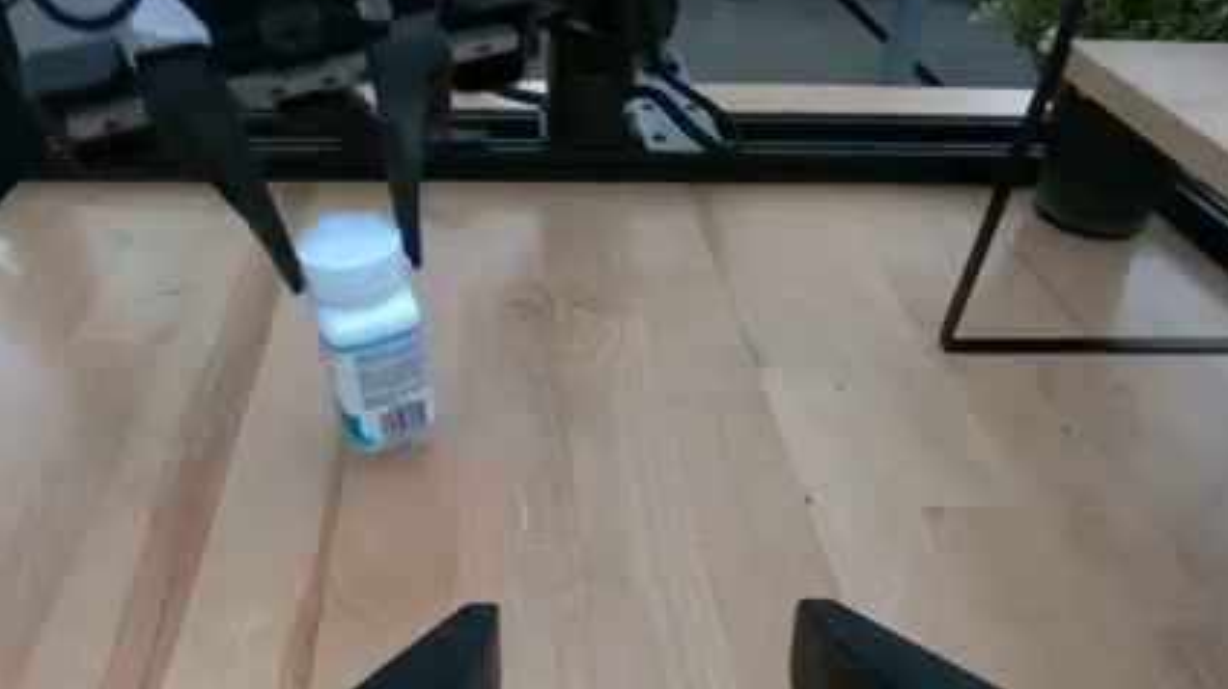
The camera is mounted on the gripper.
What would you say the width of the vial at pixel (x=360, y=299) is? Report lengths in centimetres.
I'd estimate 3.8 cm.

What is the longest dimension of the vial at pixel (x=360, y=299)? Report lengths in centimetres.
It's 9.5 cm long.

